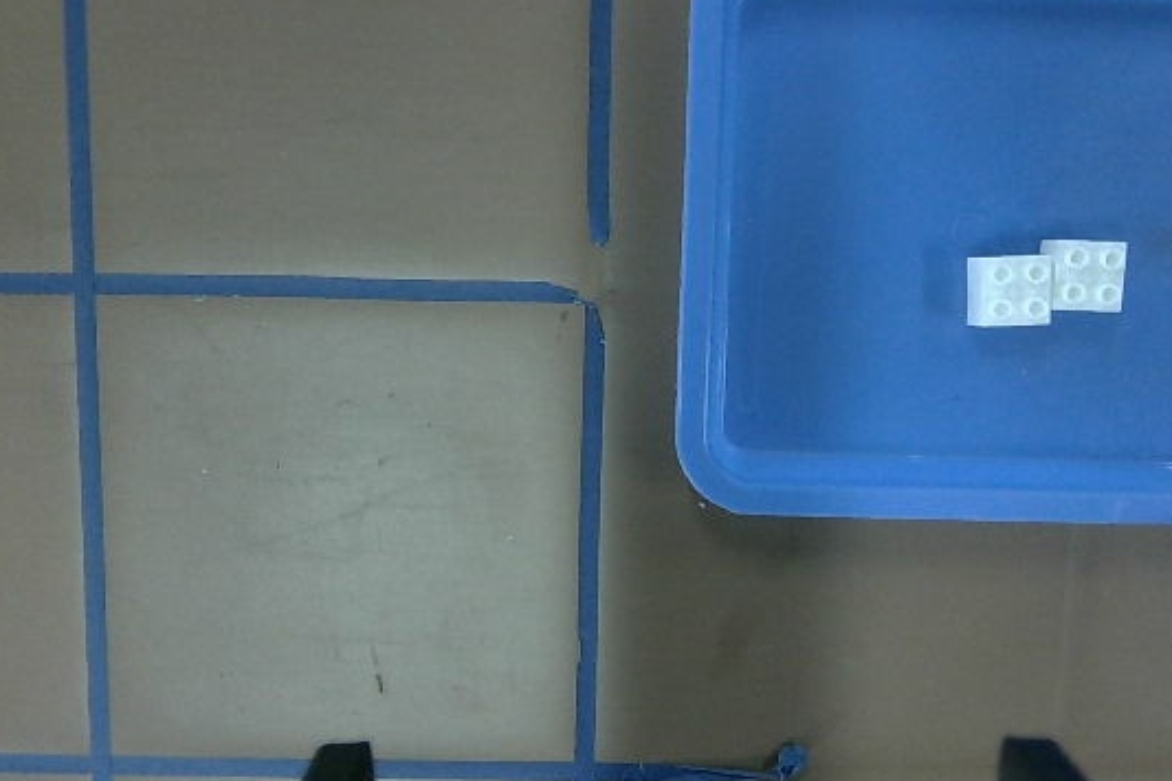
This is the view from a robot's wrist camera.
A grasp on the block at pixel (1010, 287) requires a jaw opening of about four centimetres.
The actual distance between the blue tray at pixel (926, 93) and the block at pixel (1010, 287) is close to ten centimetres.
